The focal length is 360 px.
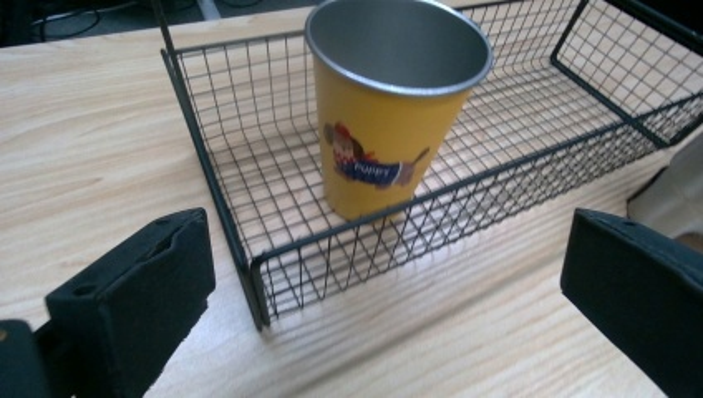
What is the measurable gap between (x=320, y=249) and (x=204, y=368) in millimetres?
87

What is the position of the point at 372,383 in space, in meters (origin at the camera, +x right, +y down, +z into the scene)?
(0.010, 0.093, 0.180)

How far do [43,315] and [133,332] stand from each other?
177 mm

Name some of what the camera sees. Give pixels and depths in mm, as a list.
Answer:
- cup (382, 131): 158 mm

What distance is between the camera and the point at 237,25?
0.363 m

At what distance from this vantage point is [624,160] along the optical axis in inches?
11.72

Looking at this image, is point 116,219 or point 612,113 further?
point 612,113

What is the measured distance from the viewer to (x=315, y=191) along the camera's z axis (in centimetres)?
24.7

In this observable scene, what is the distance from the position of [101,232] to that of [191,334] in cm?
8.7

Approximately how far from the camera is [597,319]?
0.077 meters

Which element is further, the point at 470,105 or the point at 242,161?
the point at 470,105

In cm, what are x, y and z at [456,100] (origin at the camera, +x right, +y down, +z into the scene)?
(4.4, -4.1, 15.0)

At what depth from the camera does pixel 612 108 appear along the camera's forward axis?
33.9 cm

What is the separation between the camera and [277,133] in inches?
10.89

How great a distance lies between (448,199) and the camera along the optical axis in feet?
0.838

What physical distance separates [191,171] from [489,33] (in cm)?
35.1

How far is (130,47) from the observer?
1.058ft
